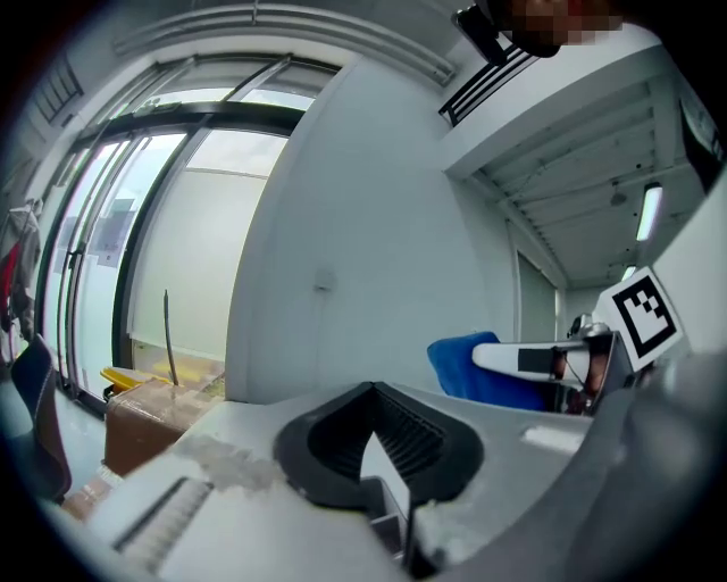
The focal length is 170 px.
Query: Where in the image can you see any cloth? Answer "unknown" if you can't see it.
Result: x=468, y=367
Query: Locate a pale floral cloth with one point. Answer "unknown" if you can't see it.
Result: unknown
